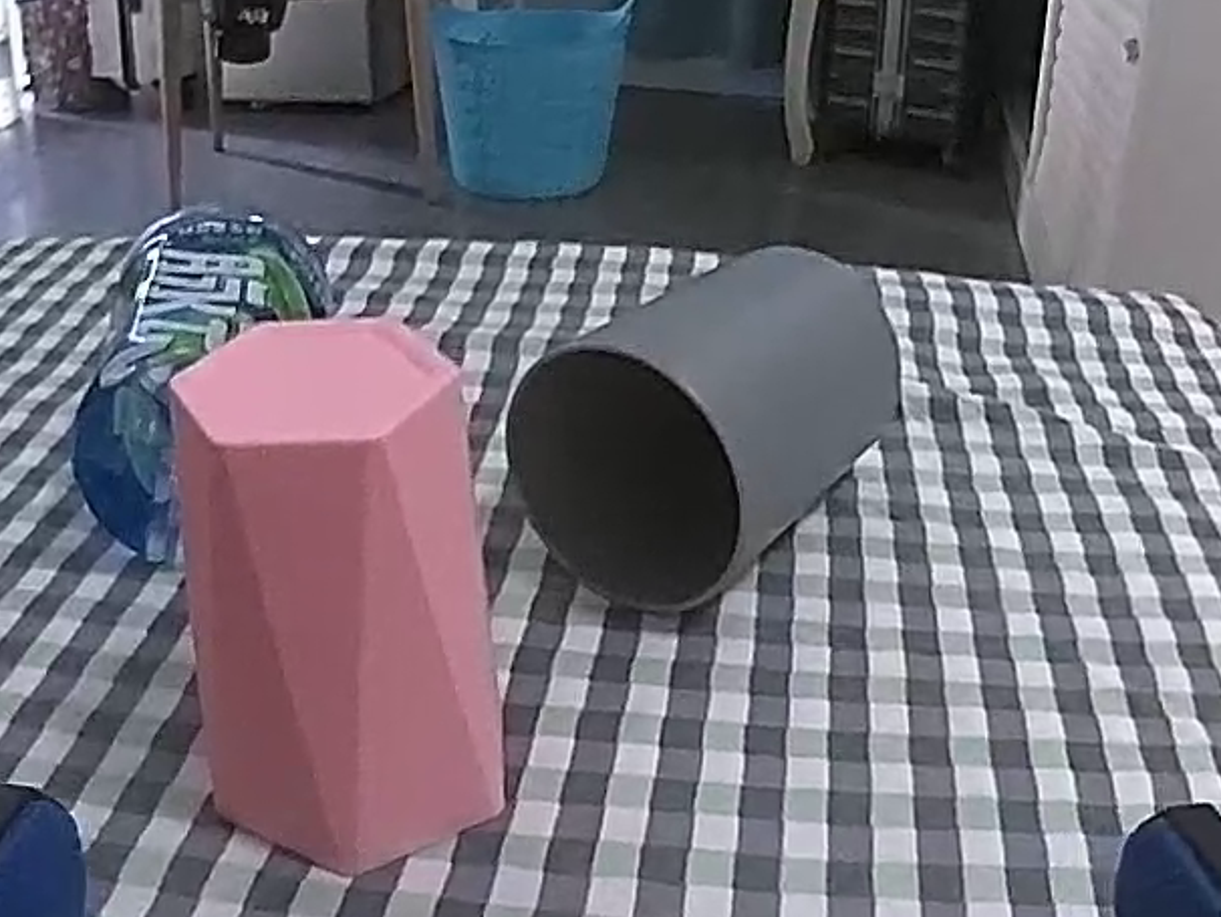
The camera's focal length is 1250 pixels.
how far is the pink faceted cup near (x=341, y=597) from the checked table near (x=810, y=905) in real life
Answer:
Approx. 4.3 inches.
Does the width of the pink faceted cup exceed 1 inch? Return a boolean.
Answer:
True
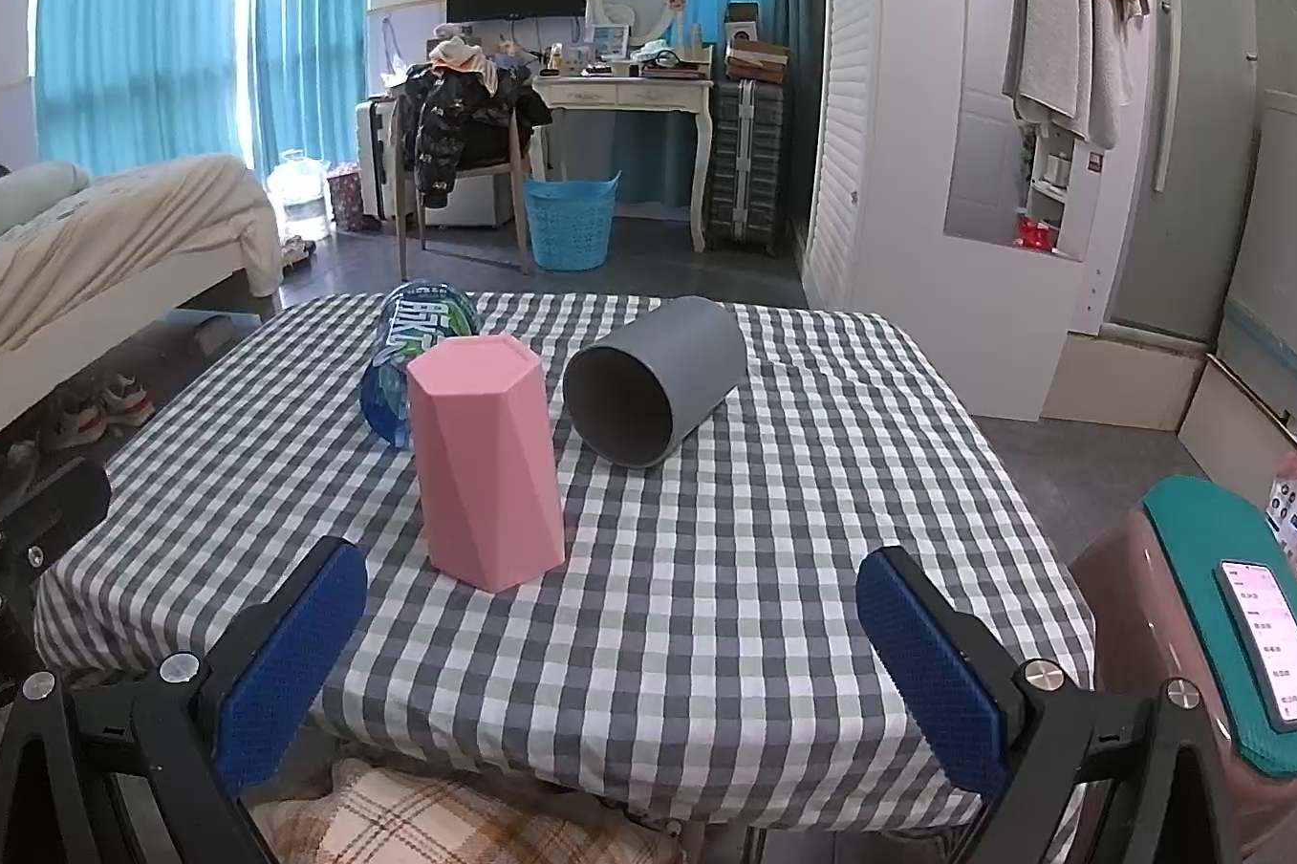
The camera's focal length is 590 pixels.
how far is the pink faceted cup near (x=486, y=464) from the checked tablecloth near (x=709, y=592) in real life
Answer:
Approx. 4.3 inches.
